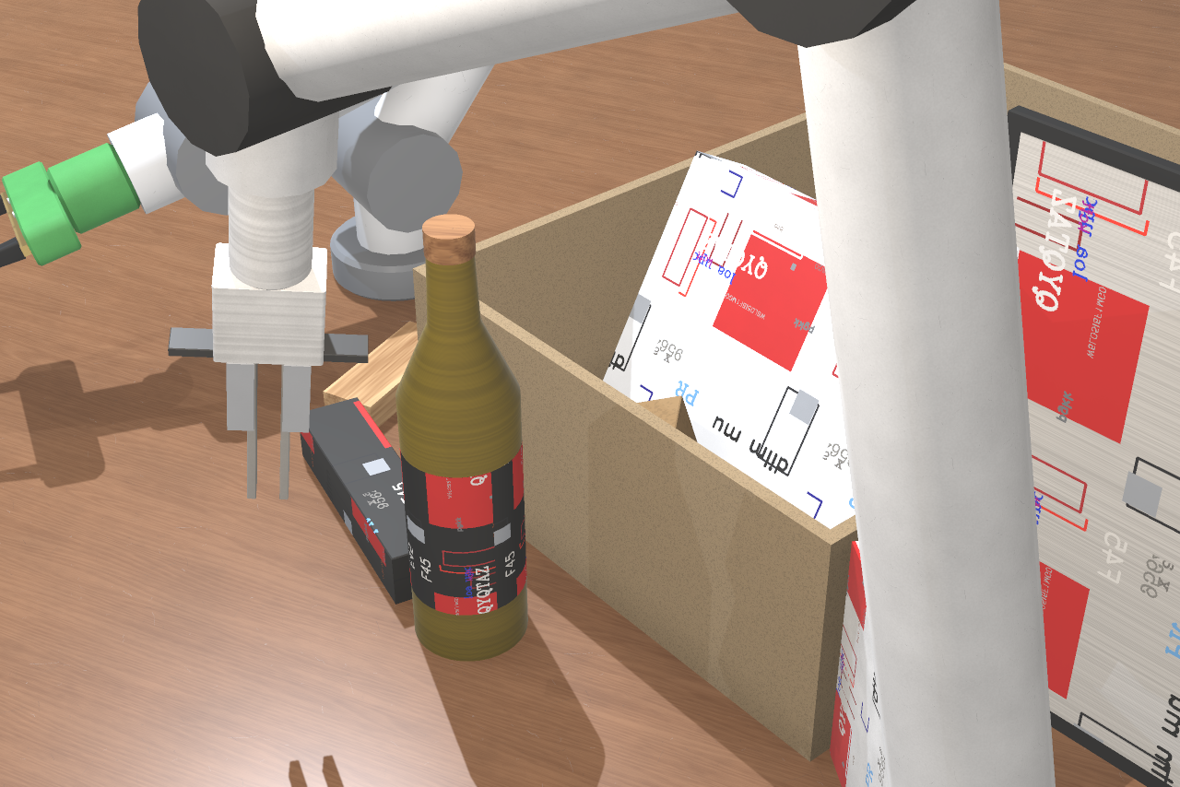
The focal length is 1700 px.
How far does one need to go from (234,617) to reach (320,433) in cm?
16.7

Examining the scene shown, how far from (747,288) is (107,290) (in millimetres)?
609

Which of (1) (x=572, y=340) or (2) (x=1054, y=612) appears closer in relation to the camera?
(2) (x=1054, y=612)

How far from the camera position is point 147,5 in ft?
2.599

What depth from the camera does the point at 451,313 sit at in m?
0.987

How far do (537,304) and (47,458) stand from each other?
1.287 feet

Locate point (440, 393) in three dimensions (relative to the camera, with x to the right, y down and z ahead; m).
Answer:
(-0.088, 0.000, 1.002)

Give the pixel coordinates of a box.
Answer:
[362, 487]

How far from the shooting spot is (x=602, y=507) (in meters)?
1.114

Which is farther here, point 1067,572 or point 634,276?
point 634,276

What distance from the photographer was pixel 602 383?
42.24 inches

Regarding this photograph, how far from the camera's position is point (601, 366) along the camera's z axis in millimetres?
1358

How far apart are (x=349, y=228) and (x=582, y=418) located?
1.659 feet

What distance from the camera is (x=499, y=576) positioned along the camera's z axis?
1079mm

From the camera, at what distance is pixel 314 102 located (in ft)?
2.617

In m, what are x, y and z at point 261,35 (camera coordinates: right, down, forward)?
(-0.147, -0.160, 0.762)

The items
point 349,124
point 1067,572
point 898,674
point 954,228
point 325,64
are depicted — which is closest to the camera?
point 954,228

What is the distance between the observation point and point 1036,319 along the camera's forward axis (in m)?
0.846
